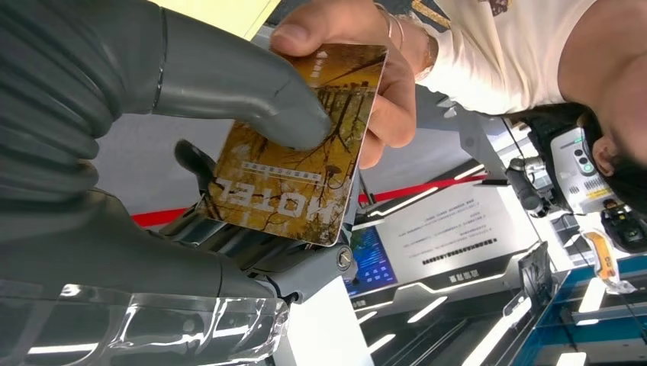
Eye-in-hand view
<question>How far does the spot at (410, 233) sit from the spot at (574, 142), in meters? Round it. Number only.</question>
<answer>6.63</answer>
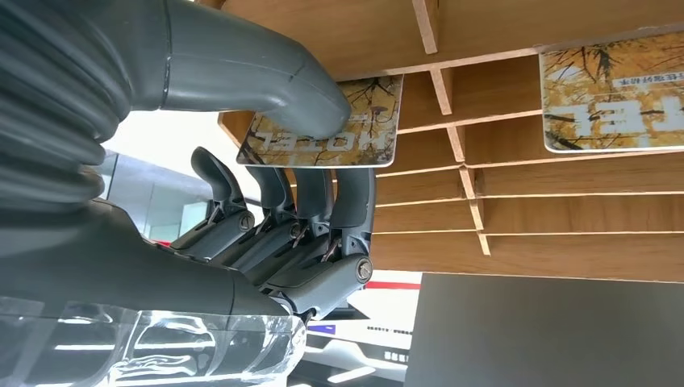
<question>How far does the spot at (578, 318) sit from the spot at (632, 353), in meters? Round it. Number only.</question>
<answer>0.03</answer>
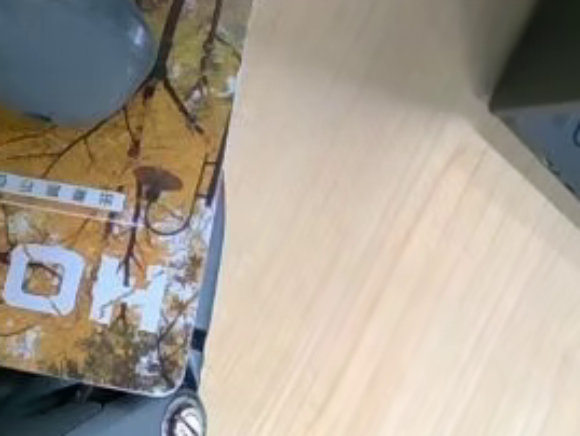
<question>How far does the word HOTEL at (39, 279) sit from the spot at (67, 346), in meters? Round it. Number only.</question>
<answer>0.01</answer>
